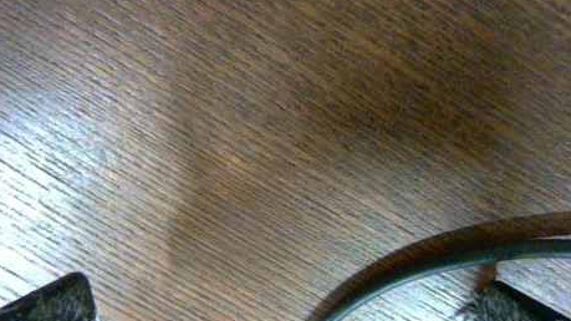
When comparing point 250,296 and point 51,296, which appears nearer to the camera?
point 51,296

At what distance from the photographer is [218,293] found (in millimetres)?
110

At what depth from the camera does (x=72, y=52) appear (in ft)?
0.32

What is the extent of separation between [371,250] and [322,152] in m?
0.03

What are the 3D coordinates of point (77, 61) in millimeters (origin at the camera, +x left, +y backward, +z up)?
(50, -97, 24)

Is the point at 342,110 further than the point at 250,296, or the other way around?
the point at 250,296

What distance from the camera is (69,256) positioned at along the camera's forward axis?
0.382 ft

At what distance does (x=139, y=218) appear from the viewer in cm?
10.8

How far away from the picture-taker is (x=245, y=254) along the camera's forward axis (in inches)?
4.13

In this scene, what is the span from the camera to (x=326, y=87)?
3.46 inches

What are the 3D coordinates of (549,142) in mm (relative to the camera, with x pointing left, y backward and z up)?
(-55, -83, 4)

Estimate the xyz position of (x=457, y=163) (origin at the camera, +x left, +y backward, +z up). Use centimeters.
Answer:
(-3.8, -8.8, -0.1)

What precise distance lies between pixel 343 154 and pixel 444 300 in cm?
4.5

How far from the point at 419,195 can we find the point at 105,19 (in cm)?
8.3

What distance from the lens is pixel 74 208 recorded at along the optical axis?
11.1cm

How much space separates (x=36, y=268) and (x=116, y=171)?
44 mm

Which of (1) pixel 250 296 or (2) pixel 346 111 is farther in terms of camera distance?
(1) pixel 250 296

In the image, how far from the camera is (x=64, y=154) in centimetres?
10.6

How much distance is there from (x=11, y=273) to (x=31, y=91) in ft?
0.19

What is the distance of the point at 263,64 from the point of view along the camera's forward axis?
89 millimetres

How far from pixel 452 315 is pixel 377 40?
6.9cm
